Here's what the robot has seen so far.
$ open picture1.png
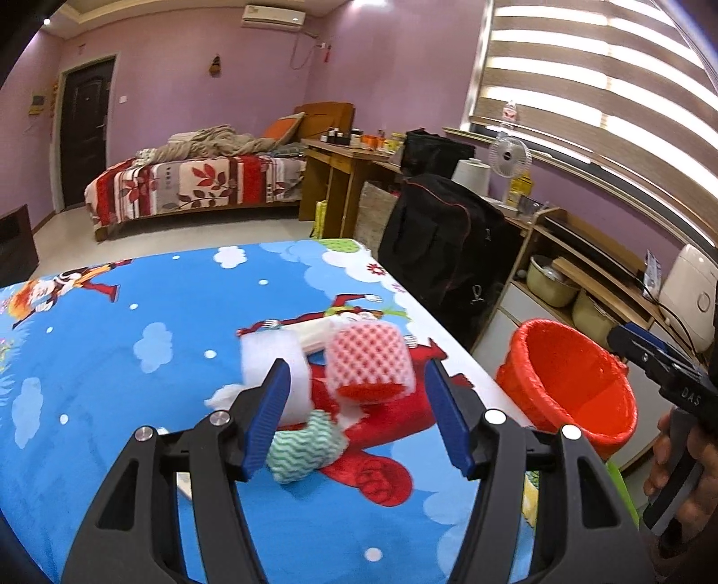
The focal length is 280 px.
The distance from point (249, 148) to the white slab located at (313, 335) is 2.73 m.
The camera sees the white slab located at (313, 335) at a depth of 0.30 m.
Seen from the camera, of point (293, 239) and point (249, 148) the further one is point (249, 148).
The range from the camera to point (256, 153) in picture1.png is 2.37 m.
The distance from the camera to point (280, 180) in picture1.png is 2.05 m.
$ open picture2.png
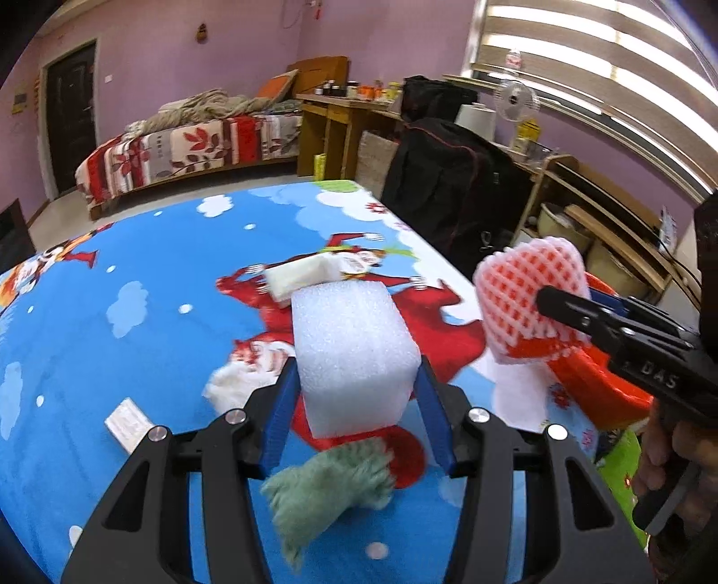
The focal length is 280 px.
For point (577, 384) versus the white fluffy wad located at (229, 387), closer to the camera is the white fluffy wad located at (229, 387).
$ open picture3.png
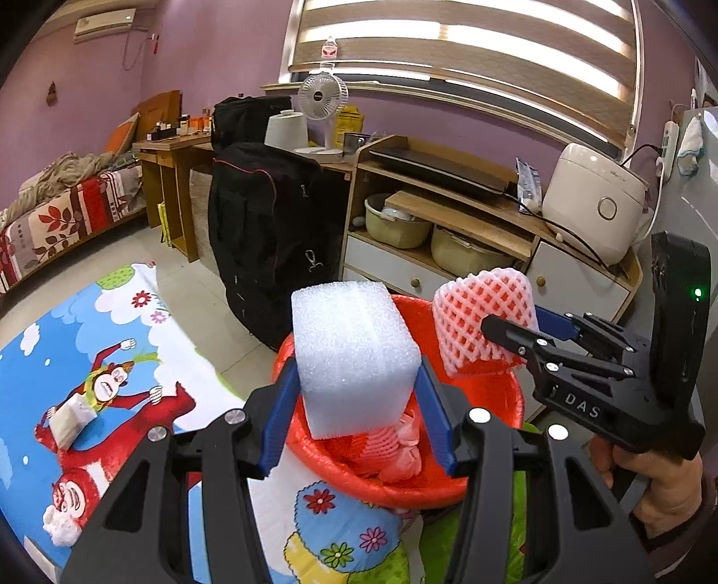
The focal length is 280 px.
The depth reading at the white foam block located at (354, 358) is 0.11 m.
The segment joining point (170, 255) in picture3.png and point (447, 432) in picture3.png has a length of 1.87 m.
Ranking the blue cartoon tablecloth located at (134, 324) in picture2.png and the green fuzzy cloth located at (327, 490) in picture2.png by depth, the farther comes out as the blue cartoon tablecloth.
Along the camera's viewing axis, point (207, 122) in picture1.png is 2.53 m out.
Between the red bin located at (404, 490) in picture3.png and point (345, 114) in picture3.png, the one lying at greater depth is point (345, 114) in picture3.png.
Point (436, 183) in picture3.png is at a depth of 0.61 m.
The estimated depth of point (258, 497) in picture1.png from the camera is 0.16 m.
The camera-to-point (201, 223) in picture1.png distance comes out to 1.99 m.
